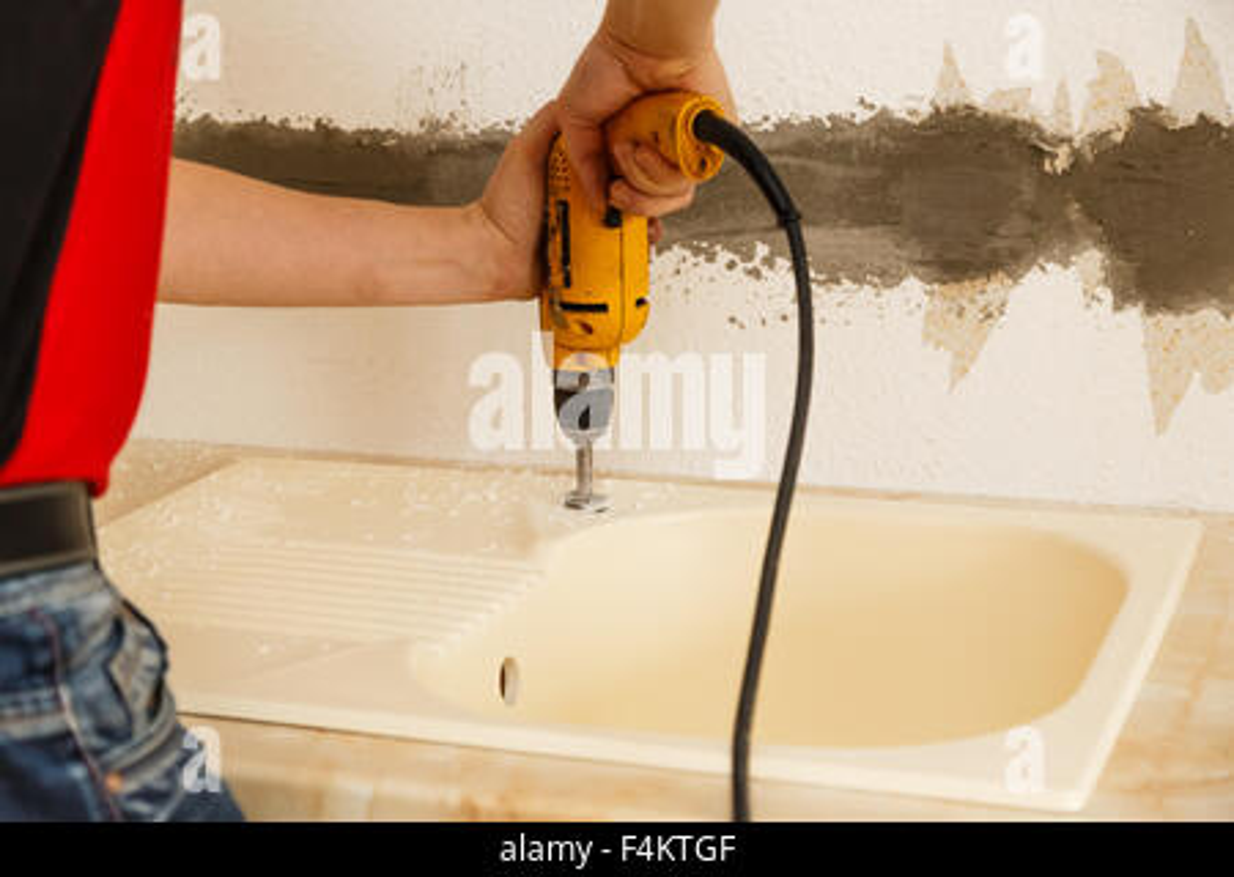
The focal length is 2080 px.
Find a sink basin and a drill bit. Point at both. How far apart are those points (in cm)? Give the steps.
Sink basin: at (662, 626), depth ~ 162.4 cm
Drill bit: at (585, 483), depth ~ 163.7 cm
Difference in the image plane ~ 12.6 cm
Depth difference = 163.7 - 162.4 = 1.3 cm
Straight-line distance = sqrt(difference in the image plane**2 + depth difference**2) = sqrt(12.6**2 + 1.3**2) = 12.7 cm
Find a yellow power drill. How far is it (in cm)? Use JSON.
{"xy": [607, 272], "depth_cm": 150.5}
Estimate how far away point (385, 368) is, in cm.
181.6
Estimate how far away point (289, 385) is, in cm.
184.1
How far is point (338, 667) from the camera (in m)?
1.335
